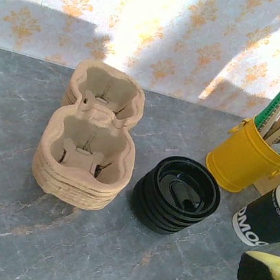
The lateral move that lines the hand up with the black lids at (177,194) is nine centimetres to the right.
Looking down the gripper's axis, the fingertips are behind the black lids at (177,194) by twenty-three centimetres.
